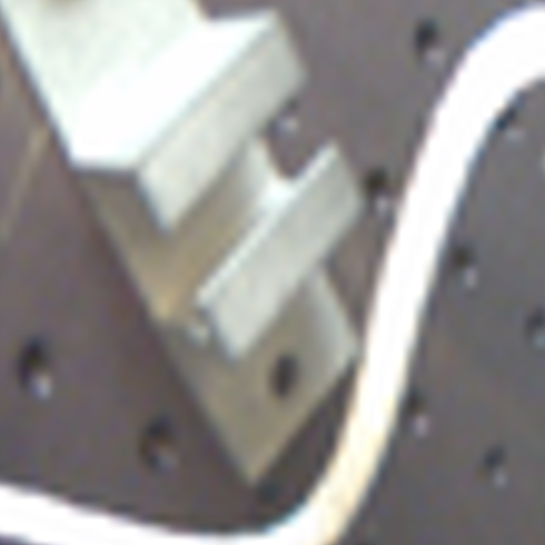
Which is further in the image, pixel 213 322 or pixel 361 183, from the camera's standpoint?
pixel 361 183

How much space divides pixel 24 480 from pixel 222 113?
57mm

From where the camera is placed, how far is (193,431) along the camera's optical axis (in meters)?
0.18

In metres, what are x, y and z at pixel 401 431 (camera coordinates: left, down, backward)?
(-0.025, 0.024, -0.205)

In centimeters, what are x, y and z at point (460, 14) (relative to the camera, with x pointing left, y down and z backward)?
(-3.8, -3.9, -20.5)

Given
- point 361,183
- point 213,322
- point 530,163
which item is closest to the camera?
point 213,322

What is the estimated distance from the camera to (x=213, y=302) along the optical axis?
0.493 feet

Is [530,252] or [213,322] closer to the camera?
[213,322]

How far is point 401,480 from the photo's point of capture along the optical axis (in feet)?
0.68

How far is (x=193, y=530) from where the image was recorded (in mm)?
183

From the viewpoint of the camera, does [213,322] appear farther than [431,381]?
No

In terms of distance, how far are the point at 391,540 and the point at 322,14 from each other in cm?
7.9

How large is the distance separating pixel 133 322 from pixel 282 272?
0.03 metres

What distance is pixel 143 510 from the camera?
0.18m

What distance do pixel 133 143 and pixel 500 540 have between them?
0.383 feet

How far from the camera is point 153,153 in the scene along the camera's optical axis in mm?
143

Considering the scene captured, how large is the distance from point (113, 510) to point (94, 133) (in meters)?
0.05

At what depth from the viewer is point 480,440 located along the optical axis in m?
0.22

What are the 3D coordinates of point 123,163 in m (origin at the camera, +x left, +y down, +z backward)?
(0.021, -0.011, -0.145)

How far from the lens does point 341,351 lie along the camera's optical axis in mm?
191

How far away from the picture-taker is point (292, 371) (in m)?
0.19

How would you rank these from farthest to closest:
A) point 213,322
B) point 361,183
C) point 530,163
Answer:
point 530,163
point 361,183
point 213,322
